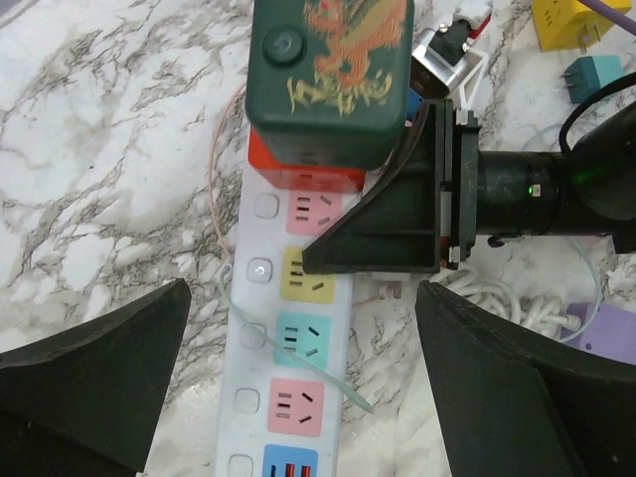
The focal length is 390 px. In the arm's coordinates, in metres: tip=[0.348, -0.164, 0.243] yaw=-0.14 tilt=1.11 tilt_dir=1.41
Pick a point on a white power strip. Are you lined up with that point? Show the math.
White power strip: pixel (279, 421)
Going straight down, the gripper lands at: (305, 309)
Gap right in the picture ≈ -0.016 m
Gap up in the picture ≈ -0.069 m
Picture right, in the arm's axes = (cos(yaw), sin(yaw)) = (cos(-0.14), sin(-0.14)) = (0.990, -0.140)
Picture up, in the arm's axes = (-sin(yaw), cos(yaw)) = (0.140, 0.990)
Move = gap right * picture right + gap up * picture up = -0.016 * (0.990, -0.140) + (-0.069) * (0.140, 0.990) = (-0.026, -0.066) m
Target = tip + move = (0.348, -0.164) + (-0.026, -0.066) = (0.322, -0.230) m
Length of the move = sqrt((-0.026)^2 + (-0.066)^2) = 0.071 m
Lined up (within 0.02 m)? 0.071 >= 0.02, so no
